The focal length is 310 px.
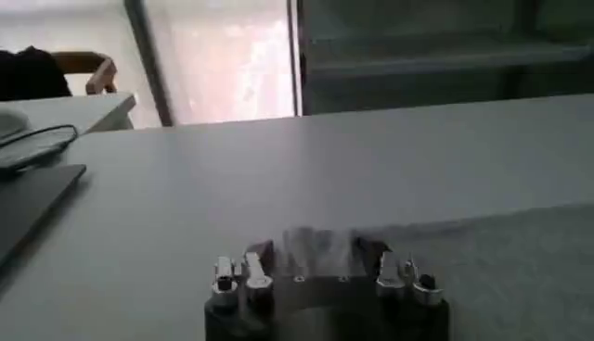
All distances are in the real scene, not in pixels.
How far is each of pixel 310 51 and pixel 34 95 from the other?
1.121 metres

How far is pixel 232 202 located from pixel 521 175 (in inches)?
10.80

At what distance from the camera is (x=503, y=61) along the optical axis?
36.87 inches

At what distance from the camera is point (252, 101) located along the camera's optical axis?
1565 millimetres

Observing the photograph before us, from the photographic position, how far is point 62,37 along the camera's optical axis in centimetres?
141.3

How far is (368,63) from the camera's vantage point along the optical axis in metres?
0.933

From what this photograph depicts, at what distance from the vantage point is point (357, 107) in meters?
1.370

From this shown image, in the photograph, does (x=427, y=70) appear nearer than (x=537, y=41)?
Yes

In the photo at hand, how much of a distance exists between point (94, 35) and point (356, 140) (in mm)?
1579

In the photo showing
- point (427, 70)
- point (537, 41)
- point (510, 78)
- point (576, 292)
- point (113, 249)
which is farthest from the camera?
point (510, 78)

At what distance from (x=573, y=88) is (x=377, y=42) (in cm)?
89.3

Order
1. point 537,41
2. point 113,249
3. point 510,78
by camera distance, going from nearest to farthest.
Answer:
point 113,249
point 537,41
point 510,78

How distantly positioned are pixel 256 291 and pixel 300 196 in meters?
0.158

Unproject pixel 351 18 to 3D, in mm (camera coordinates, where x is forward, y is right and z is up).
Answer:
(1194, 209, 613)

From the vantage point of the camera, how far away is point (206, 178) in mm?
323

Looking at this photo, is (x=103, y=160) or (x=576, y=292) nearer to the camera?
(x=576, y=292)

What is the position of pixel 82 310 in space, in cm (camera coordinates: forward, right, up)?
(19.5, -13.9, -8.8)

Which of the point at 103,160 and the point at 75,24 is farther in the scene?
the point at 75,24

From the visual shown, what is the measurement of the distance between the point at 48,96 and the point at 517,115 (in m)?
1.588

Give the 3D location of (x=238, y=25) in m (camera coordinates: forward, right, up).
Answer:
(1.380, -0.267, 0.674)

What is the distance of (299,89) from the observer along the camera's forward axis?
876mm

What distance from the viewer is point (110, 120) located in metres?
0.520

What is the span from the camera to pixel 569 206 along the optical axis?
9.79 inches
